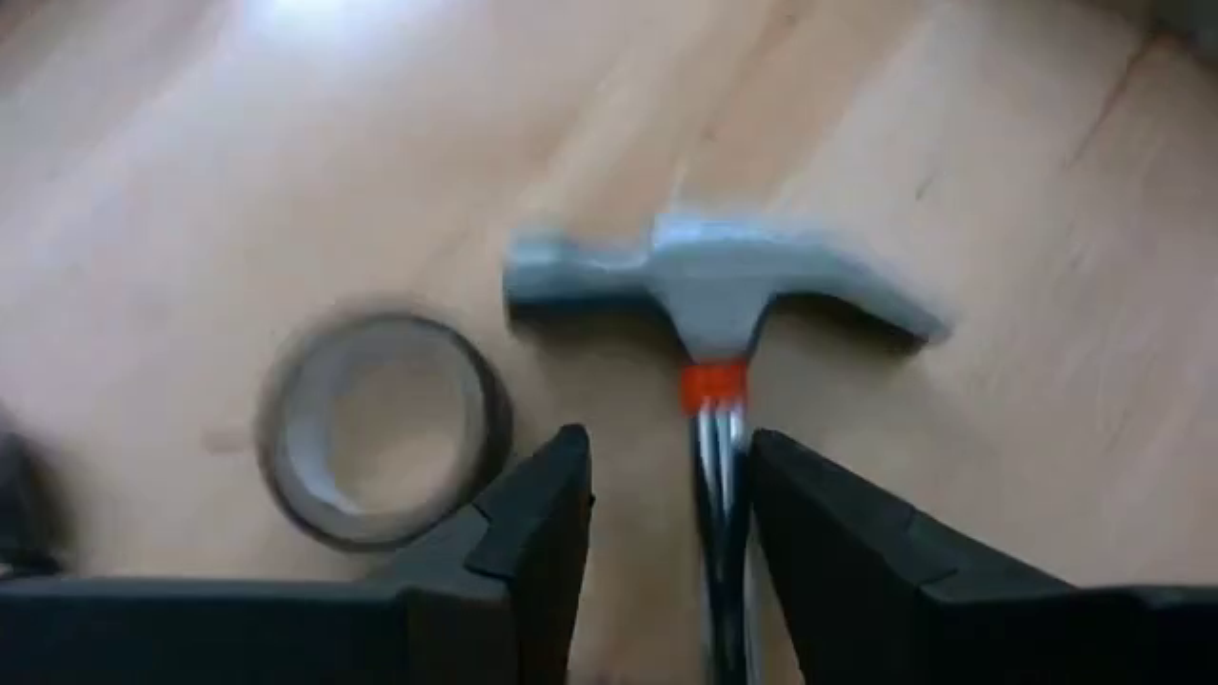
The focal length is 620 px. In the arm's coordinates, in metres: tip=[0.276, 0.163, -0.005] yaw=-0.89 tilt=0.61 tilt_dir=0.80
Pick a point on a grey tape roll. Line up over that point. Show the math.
Grey tape roll: pixel (383, 429)
Spot straight below the gripper: (671, 455)
Offset right in the image ≈ -0.052 m
Offset up in the image ≈ 0.005 m
Image right, in the arm's axes = (cos(yaw), sin(yaw)) = (cos(-0.89), sin(-0.89)) = (0.629, -0.777)
Image up, in the arm's axes = (-sin(yaw), cos(yaw)) = (0.777, 0.629)
Move = offset right × image right + offset up × image up = -0.052 × (0.629, -0.777) + 0.005 × (0.777, 0.629) = (-0.029, 0.044) m
Target = tip + move = (0.276, 0.163) + (-0.029, 0.044) = (0.247, 0.207) m
Distance to move = √((-0.029)² + 0.044²) = 0.053 m
Lined up to begin with (within 0.02 m)? 0.053 ≥ 0.02, so no
